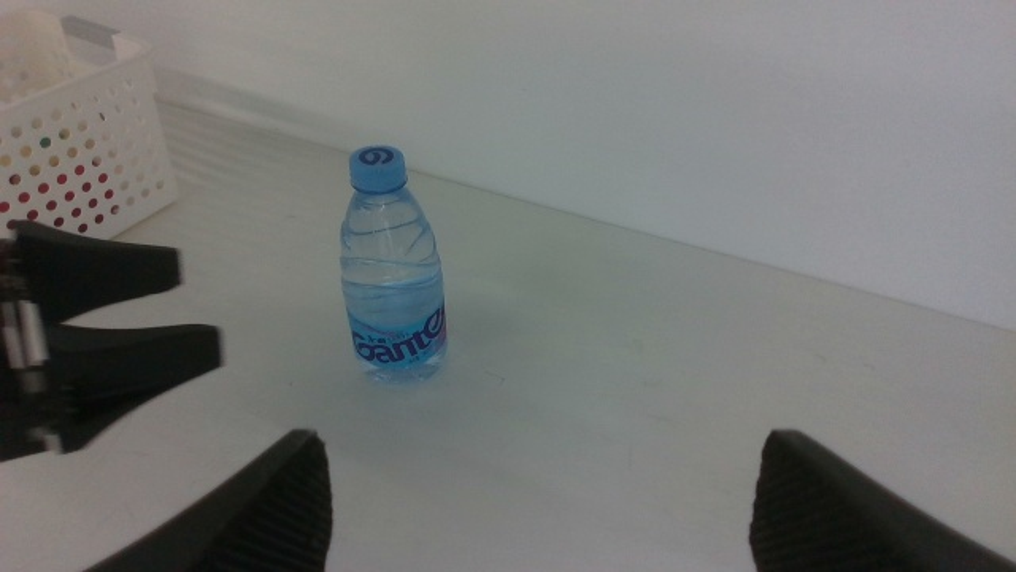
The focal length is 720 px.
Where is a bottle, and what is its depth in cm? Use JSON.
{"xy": [392, 283], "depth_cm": 44.1}
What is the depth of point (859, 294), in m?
0.576
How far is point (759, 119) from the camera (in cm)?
54.0
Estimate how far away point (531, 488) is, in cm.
44.0
